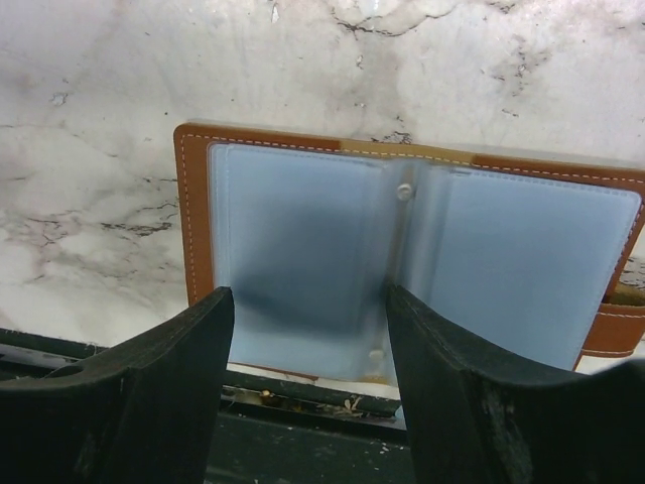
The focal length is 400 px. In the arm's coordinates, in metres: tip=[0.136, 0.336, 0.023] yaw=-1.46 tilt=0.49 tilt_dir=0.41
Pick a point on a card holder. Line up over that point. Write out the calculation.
Card holder: at (314, 229)
Where the gripper would land: (310, 293)
Offset right in the image: about 0.003 m
Offset up in the image: about 0.027 m
Image right, in the arm's axes = (cos(yaw), sin(yaw)) = (cos(-1.46), sin(-1.46)) = (0.111, -0.994)
Image up, in the arm's axes = (-sin(yaw), cos(yaw)) = (0.994, 0.111)
Move = offset right * image right + offset up * image up = 0.003 * (0.111, -0.994) + 0.027 * (0.994, 0.111) = (0.027, 0.000) m
Goal = tip + move = (0.136, 0.336) + (0.027, 0.000) = (0.163, 0.336) m
Length of the move = sqrt(0.027^2 + 0.000^2) = 0.027 m
Lined up already (within 0.02 m)? 0.027 >= 0.02, so no
